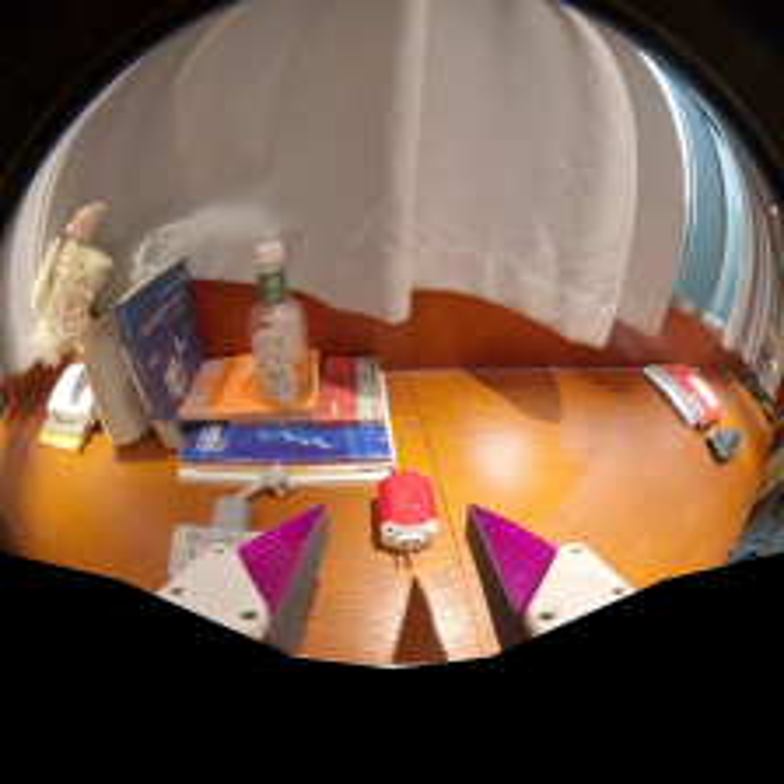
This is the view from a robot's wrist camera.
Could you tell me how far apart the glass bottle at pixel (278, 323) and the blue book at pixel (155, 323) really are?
18.4 cm
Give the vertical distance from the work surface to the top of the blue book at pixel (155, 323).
23.2 cm
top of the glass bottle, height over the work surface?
24.9 cm
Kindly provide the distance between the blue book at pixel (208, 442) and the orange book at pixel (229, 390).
8.6 cm
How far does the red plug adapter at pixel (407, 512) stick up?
5.7 cm
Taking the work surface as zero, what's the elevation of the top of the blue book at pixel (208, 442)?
2.7 cm
